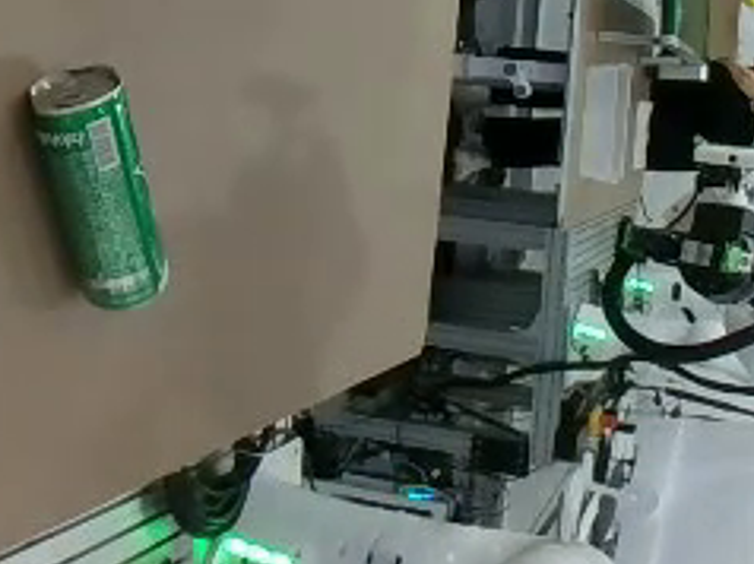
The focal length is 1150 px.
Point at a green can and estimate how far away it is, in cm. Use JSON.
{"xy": [83, 121], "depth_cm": 56.8}
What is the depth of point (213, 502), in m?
1.065
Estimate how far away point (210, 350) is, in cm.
80.4
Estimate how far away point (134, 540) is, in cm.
97.7
